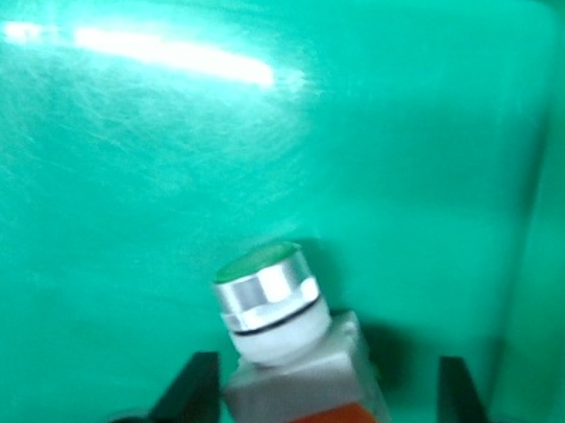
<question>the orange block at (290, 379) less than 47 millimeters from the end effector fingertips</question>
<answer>Yes.</answer>
